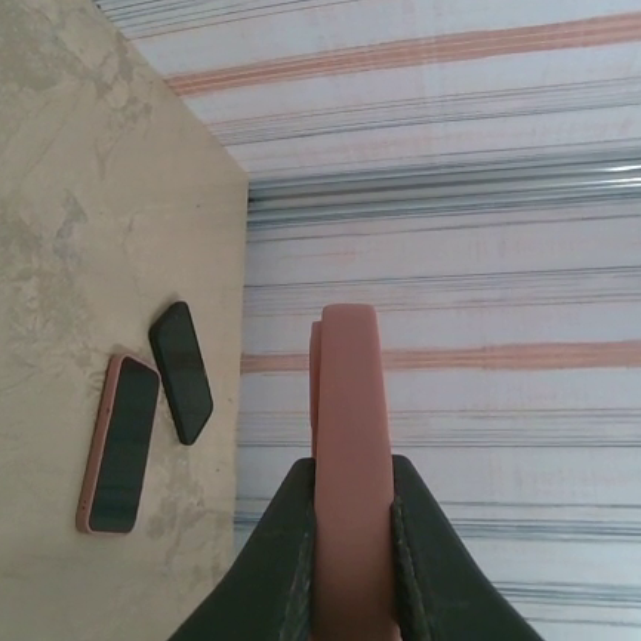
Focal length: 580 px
1. The phone located at (107, 509) is how far from the camera?
47.7 cm
2. The phone located at (107, 509) — real length?
14.6 cm
